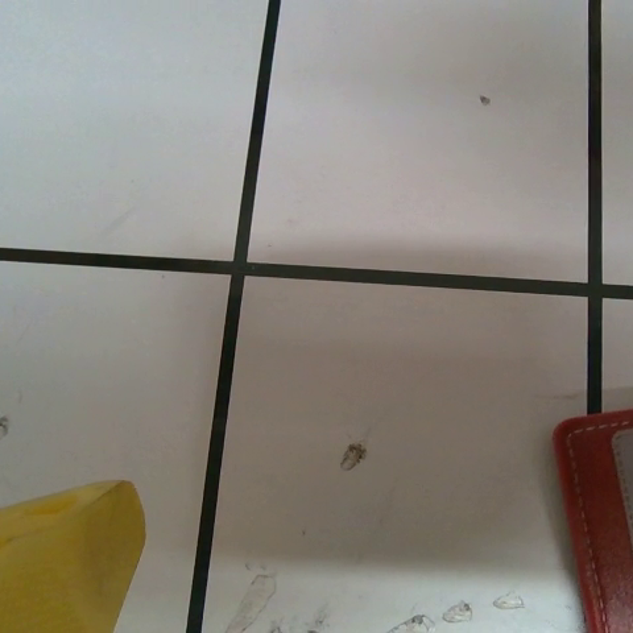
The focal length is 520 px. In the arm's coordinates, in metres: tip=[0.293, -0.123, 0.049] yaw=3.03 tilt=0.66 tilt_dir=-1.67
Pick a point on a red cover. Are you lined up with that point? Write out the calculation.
Red cover: at (611, 594)
Going straight down, the gripper lands at: (398, 483)
Error right in the picture ≈ 0.052 m
Error up in the picture ≈ -0.026 m
Picture right, in the arm's axes = (cos(yaw), sin(yaw)) = (cos(3.03), sin(3.03)) = (-0.994, 0.111)
Picture up, in the arm's axes = (-sin(yaw), cos(yaw)) = (-0.111, -0.994)
Move = error right * picture right + error up * picture up = 0.052 * (-0.994, 0.111) + (-0.026) * (-0.111, -0.994) = (-0.049, 0.032) m
New position = tip + move = (0.293, -0.123) + (-0.049, 0.032) = (0.244, -0.091) m
Distance to move = sqrt((-0.049)^2 + 0.032^2) = 0.059 m
Lined up (within 0.02 m)? 0.059 >= 0.02, so no
